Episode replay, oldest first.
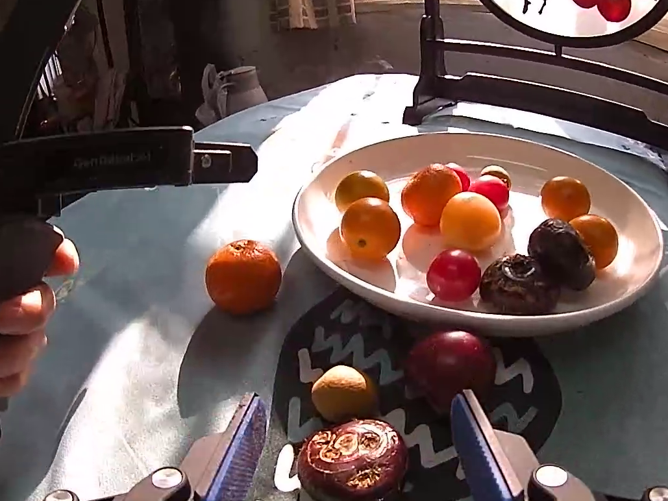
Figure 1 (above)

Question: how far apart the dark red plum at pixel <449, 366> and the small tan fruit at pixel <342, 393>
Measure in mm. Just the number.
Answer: 45

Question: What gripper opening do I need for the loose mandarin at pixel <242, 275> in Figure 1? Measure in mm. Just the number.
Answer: 46

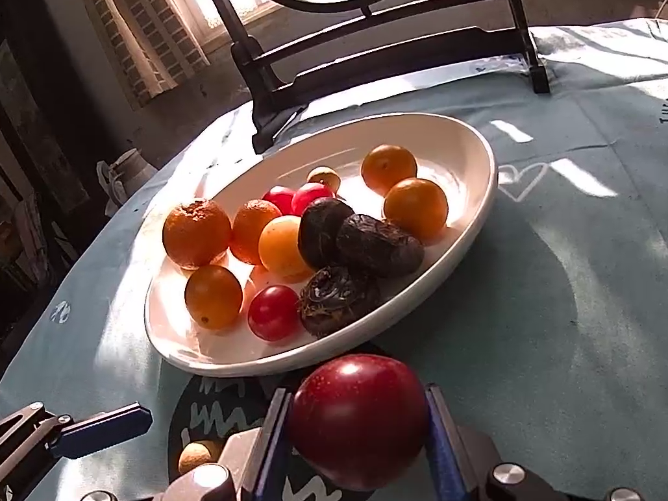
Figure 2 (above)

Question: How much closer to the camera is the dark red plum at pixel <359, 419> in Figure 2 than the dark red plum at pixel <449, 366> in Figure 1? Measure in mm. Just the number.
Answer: 57

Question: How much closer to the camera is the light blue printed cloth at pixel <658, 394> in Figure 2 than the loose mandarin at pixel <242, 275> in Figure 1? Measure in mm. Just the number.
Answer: 93

